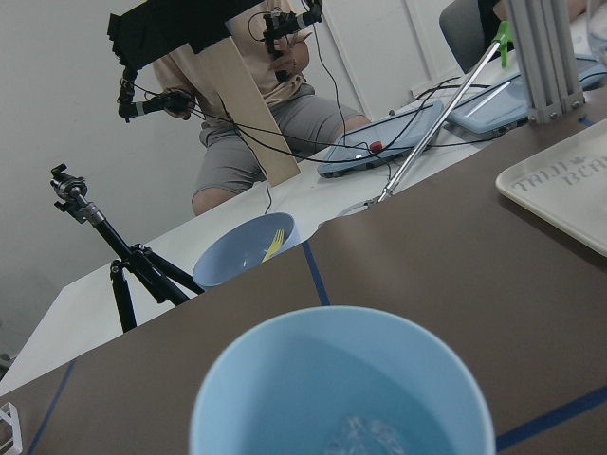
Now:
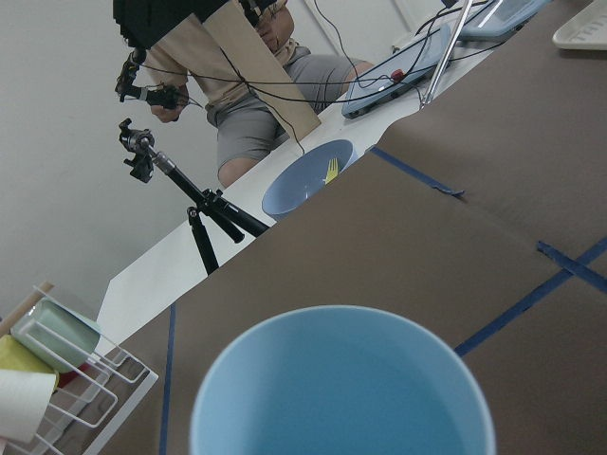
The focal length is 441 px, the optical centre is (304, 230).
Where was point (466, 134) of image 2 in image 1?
[384, 264]
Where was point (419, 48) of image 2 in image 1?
[407, 122]
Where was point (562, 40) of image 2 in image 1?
[505, 185]
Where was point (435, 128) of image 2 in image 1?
[363, 243]
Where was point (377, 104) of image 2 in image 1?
[351, 170]
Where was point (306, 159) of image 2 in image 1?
[255, 224]
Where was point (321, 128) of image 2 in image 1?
[297, 178]
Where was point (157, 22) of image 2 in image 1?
[148, 47]
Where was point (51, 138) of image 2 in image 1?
[53, 121]
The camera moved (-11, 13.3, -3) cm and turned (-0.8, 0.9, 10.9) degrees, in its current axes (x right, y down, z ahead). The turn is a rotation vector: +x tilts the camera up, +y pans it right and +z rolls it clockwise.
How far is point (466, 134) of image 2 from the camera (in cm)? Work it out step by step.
Match in image 1: (384, 264)
Lens distortion: small
Without the rotation = (384, 264) rotated by (0.8, -0.9, -10.9) degrees = (381, 243)
Shift in y = 243 - 134 = 109 px
Pixels from centre = 243 - 230 = 13 px
Depth = (focal length · move down - pixels from centre · move ahead) / shift = (441 · 13.3 - 13 · (-3)) / 109 = (5865.3 - (-39)) / 109 = 5904.3 / 109 = 54.2 cm
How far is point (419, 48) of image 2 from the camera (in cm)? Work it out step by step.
Match in image 1: (407, 122)
Lens distortion: small
Without the rotation = (407, 122) rotated by (0.8, -0.9, -10.9) degrees = (377, 99)
Shift in y = 99 - 48 = 51 px
Pixels from centre = 99 - 230 = -131 px
Depth = (focal length · move down - pixels from centre · move ahead) / shift = (441 · 13.3 - (-131) · (-3)) / 51 = (5865.3 - 393) / 51 = 5472.3 / 51 = 107.3 cm
